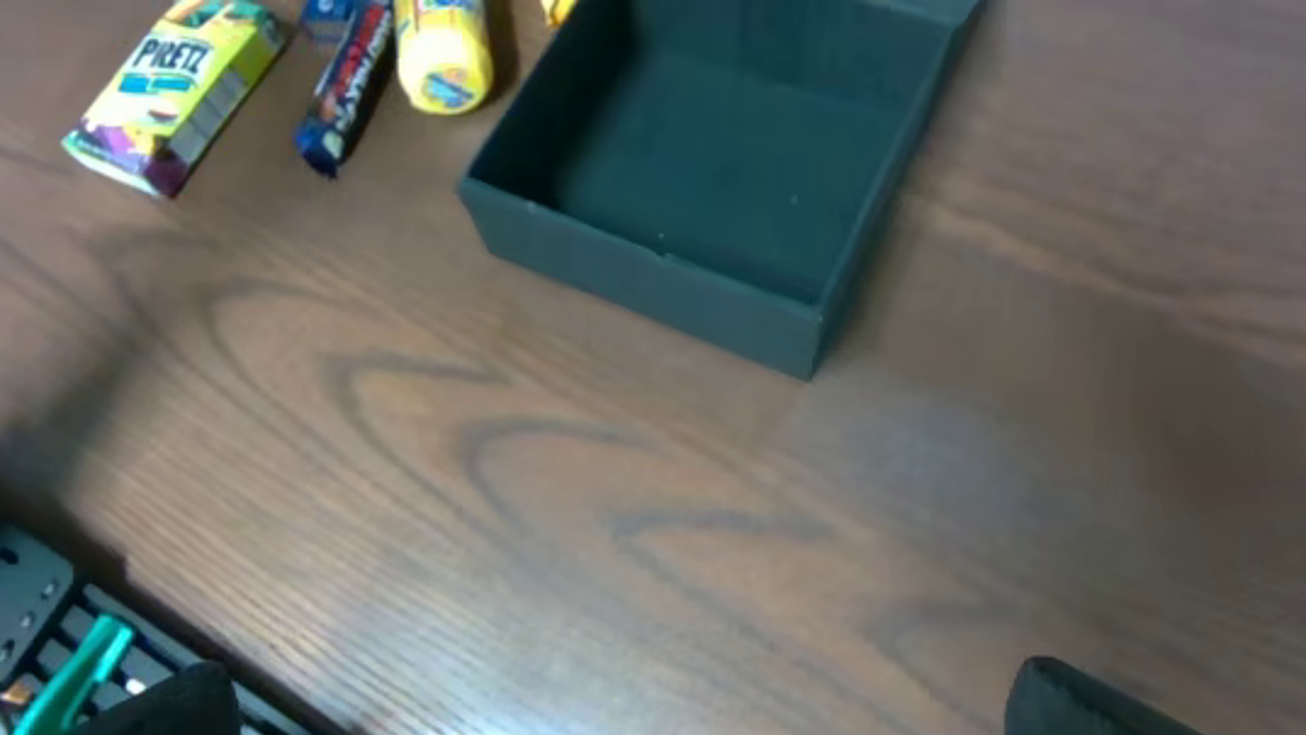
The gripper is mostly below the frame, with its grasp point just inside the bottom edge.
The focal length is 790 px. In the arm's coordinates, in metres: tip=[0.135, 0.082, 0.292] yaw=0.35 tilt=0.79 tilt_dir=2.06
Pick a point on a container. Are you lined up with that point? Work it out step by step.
Container: at (684, 174)
Spot straight below the gripper: (703, 721)
Offset right in the image: about 0.001 m
Offset up in the image: about 0.311 m
Image right, in the arm's axes = (cos(yaw), sin(yaw)) = (cos(0.35), sin(0.35)) = (0.939, 0.343)
Image up, in the arm's axes = (-sin(yaw), cos(yaw)) = (-0.343, 0.939)
Move = offset right * image right + offset up * image up = 0.001 * (0.939, 0.343) + 0.311 * (-0.343, 0.939) = (-0.106, 0.292) m
New position = tip + move = (0.135, 0.082) + (-0.106, 0.292) = (0.029, 0.374) m
Length of the move = sqrt((-0.106)^2 + 0.292^2) = 0.311 m
Lined up (within 0.02 m)? 0.311 >= 0.02, so no
